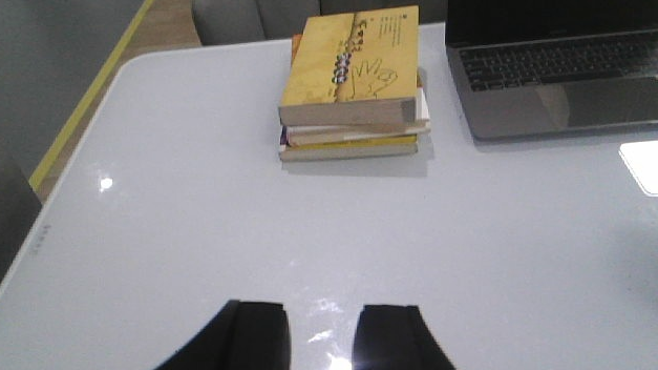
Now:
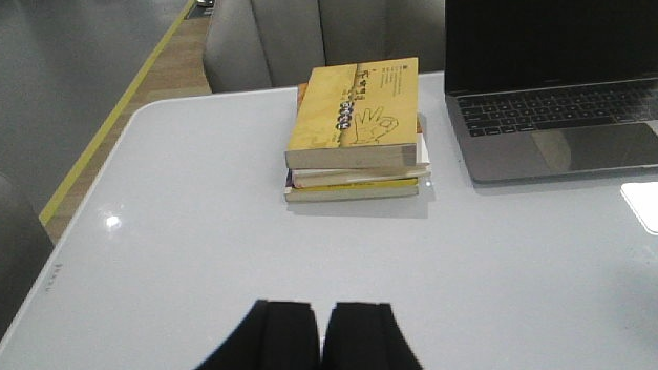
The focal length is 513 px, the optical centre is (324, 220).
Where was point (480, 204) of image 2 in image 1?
[481, 162]
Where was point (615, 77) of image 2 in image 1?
[623, 28]
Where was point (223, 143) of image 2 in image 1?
[214, 99]
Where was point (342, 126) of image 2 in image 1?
[338, 80]
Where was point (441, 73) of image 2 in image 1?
[442, 23]
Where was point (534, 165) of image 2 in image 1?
[538, 121]
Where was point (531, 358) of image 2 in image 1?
[531, 320]
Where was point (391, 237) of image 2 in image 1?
[389, 196]
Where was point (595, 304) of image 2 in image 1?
[598, 264]
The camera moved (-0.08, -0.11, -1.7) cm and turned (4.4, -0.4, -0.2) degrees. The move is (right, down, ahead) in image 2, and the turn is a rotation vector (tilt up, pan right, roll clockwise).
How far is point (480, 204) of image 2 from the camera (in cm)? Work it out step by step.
In image 1: (481, 162)
Lens distortion: small
With the camera's turn undone = (481, 162) rotated by (-4.4, 0.4, 0.2) degrees = (484, 202)
Parallax in x = 484 - 480 = 4 px, too small to triangulate
Estimated depth: about 56.2 cm
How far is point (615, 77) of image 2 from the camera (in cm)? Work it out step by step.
In image 1: (623, 28)
Lens distortion: small
With the camera's turn undone = (623, 28) rotated by (-4.4, 0.4, 0.2) degrees = (621, 72)
Parallax in x = 621 - 615 = 6 px, too small to triangulate
Estimated depth: about 71.5 cm
